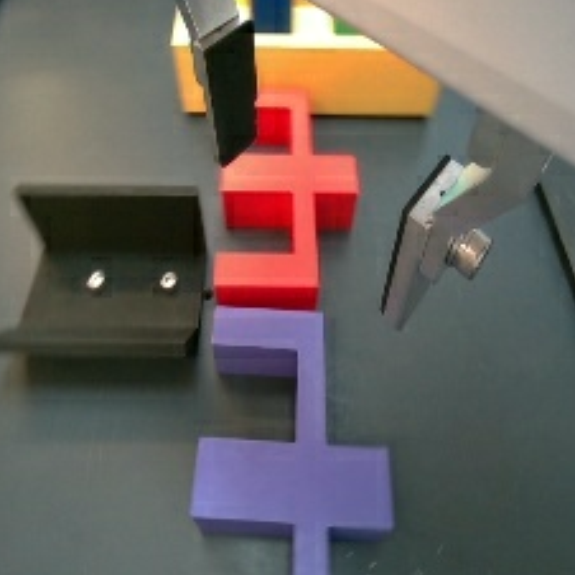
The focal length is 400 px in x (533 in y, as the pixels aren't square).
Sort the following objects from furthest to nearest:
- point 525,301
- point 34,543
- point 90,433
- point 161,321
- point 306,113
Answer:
1. point 306,113
2. point 525,301
3. point 161,321
4. point 90,433
5. point 34,543

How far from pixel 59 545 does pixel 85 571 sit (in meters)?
0.019

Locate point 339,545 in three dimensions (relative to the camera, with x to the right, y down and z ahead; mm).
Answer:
(29, 107, 216)

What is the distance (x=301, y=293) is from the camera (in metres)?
0.258

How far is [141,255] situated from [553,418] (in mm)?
291

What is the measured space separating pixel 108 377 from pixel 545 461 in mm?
277

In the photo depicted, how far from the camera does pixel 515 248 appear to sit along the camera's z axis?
0.312 meters

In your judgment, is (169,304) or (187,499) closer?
(187,499)

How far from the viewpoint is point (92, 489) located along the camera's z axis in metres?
0.225

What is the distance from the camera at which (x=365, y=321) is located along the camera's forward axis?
279 mm

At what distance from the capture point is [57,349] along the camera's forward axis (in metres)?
0.223

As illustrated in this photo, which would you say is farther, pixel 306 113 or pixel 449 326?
pixel 306 113

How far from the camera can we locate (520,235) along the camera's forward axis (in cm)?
31.8

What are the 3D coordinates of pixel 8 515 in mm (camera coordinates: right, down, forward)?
(-156, 95, 218)

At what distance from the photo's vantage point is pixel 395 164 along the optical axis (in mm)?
349

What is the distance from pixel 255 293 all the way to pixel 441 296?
0.450 feet

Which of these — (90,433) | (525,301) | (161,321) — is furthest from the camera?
(525,301)

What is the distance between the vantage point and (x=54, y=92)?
14.96 inches

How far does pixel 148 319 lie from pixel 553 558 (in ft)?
0.868

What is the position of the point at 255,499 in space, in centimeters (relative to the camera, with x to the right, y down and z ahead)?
(-1.6, 8.0, 19.7)

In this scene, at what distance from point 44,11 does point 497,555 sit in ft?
1.847

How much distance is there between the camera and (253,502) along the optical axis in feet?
0.644

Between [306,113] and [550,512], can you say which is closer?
[550,512]
